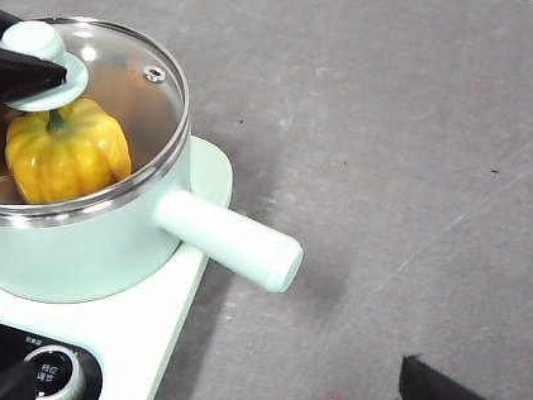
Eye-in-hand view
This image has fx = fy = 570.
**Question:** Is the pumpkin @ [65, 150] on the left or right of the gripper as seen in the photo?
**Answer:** Left, judging by the image.

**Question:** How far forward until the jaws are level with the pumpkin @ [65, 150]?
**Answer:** 25.4 cm ahead.

